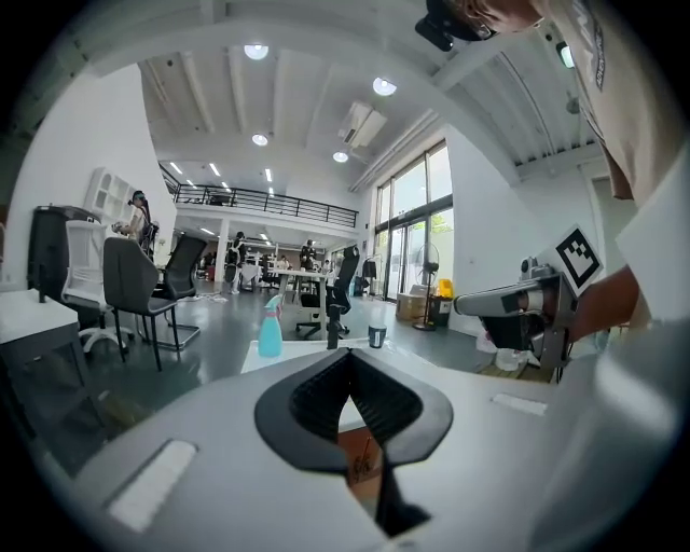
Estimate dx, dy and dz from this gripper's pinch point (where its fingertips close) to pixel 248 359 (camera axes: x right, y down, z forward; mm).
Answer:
(-311, 210, 310)

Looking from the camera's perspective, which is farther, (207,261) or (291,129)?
(207,261)

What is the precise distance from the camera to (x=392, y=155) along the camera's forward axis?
4322 millimetres

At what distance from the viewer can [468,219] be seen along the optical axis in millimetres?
2411

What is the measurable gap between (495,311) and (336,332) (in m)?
0.517

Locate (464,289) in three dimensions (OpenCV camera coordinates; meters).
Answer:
(1.996, 0.269, 2.442)

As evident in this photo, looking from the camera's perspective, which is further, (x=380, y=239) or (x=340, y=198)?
(x=340, y=198)

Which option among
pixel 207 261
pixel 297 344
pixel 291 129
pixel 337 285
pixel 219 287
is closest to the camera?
pixel 297 344

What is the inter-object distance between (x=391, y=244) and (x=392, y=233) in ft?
1.161

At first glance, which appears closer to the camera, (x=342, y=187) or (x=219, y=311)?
(x=219, y=311)

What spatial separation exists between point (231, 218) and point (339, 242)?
178.19 inches

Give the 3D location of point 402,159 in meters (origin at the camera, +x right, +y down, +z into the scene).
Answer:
(1.643, -3.435, 4.141)

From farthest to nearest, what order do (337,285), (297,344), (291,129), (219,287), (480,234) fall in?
(291,129) → (219,287) → (480,234) → (337,285) → (297,344)

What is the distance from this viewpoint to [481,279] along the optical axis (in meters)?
2.175

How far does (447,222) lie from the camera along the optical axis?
316.9cm

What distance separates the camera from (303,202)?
19.398 feet

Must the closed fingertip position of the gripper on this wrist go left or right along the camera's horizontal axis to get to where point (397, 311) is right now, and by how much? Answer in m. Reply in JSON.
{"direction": "right", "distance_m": 1.035}

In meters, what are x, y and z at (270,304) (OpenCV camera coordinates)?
(-0.253, 0.101, 0.498)

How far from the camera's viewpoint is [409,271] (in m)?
4.267

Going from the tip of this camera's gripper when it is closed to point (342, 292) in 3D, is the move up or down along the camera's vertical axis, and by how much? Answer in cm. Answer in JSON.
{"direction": "down", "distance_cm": 15.1}

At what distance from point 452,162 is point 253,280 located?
557.4 centimetres

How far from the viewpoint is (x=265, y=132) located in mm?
4343

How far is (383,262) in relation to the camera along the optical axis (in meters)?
5.311

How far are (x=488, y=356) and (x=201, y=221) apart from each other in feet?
27.173

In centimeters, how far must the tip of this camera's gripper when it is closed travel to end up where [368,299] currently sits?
507.9

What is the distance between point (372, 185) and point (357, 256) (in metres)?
5.229

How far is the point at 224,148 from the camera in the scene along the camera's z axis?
449.1cm
